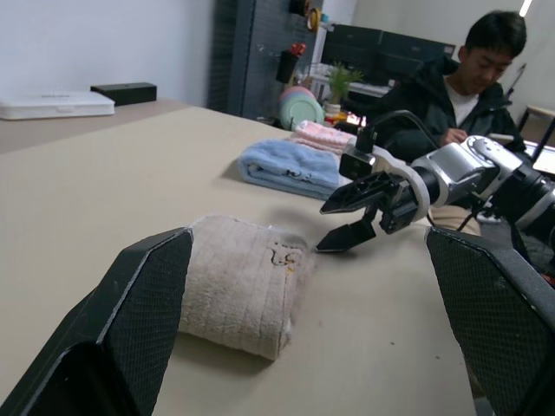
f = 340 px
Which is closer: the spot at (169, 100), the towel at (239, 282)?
the towel at (239, 282)
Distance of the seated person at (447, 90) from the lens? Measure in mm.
1130 mm
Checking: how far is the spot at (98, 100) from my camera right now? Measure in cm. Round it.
69 cm
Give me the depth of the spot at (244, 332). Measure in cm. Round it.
22 cm
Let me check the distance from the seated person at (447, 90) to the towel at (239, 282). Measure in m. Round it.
1.16 m
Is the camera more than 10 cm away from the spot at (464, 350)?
no
